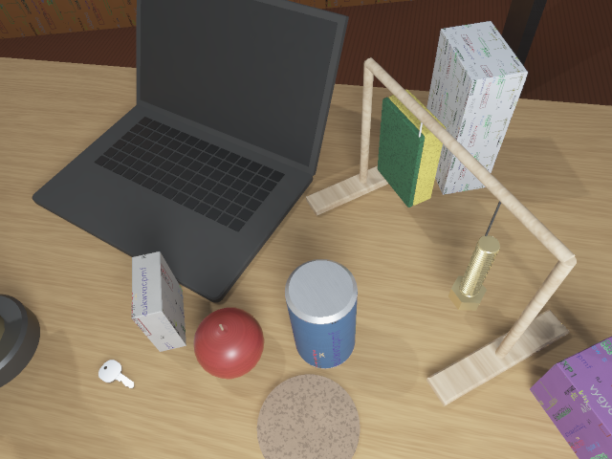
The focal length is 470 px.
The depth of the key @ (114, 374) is 51.4 cm.
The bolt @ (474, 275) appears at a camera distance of 45.1 cm.
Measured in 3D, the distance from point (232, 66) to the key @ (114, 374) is 42.0 cm.
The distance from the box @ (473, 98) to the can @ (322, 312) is 28.3 cm.
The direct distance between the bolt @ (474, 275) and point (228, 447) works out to 29.3 cm.
